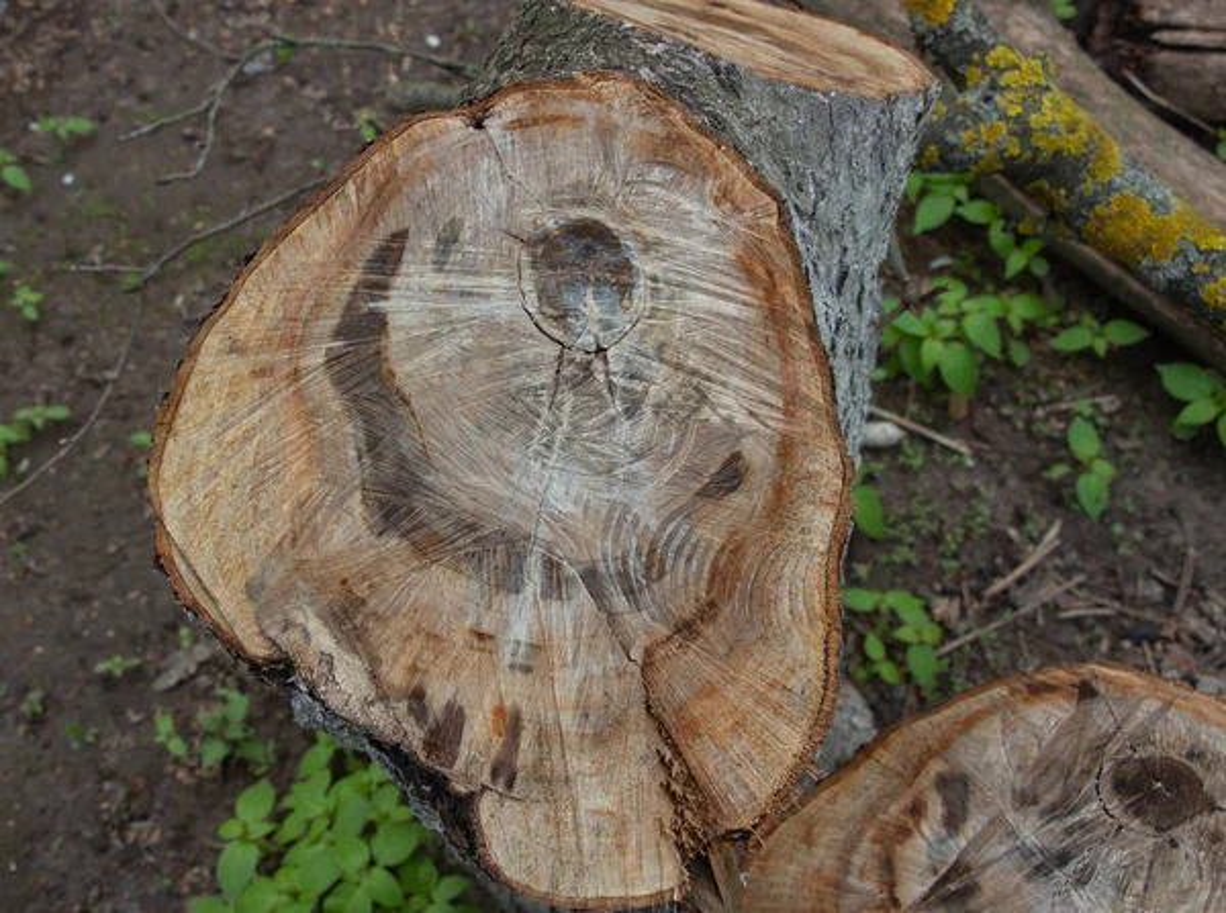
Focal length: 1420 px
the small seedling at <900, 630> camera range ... 87.6 centimetres
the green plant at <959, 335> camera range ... 95.7 centimetres
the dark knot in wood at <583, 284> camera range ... 55.8 centimetres
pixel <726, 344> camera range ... 56.5 centimetres
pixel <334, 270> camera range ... 56.1 centimetres
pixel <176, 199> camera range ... 108.1 centimetres
